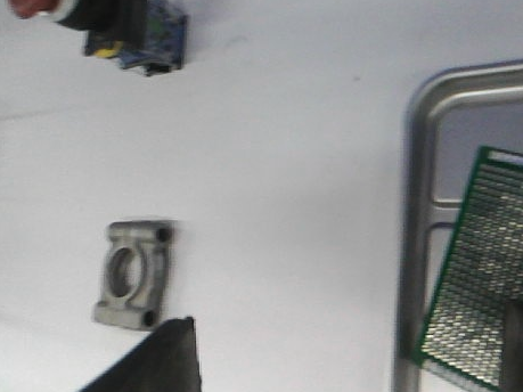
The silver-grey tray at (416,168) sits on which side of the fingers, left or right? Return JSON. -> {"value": "right"}
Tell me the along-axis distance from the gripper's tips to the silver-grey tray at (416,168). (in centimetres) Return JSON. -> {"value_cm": 10.0}
